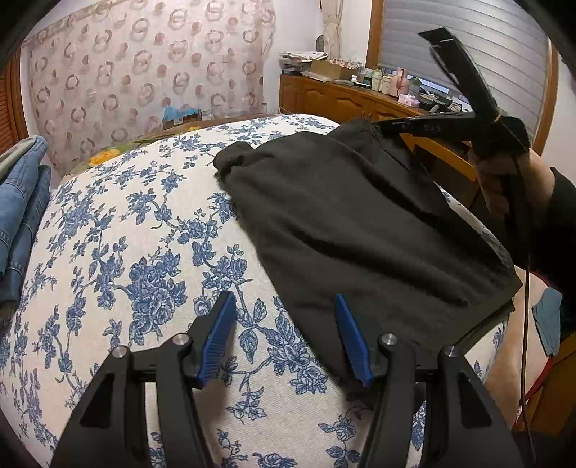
Question: Distance of pixel (171, 257) relative to the blue-flowered bed cover seen at (137, 259) in metres?
Answer: Roughly 0.031 meters.

Question: What's the depth of the blue-flowered bed cover seen at (137, 259) in this frame in metres?
Answer: Roughly 0.142 meters.

Question: At what distance from the camera does pixel (220, 419) appear in metres?
Answer: Roughly 0.079 meters.

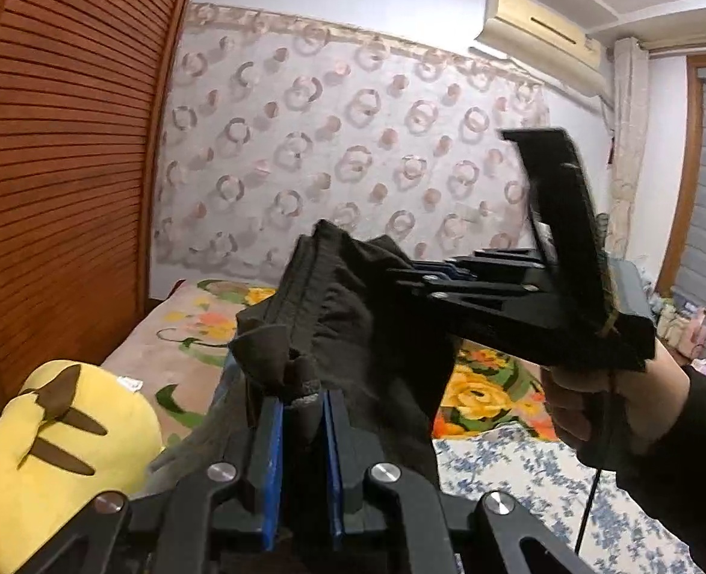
Question: Distance of the blue-flowered sheet seen at (575, 506) relative to the yellow plush toy seen at (38, 460) in metres?
Answer: Roughly 0.615 meters.

Question: What's the depth of the yellow plush toy seen at (38, 460) in this frame in metres?
Answer: Roughly 0.263 meters.

Question: At what distance from the camera does the blue-flowered sheet seen at (575, 506) appear in metres?
Answer: Roughly 0.315 meters.

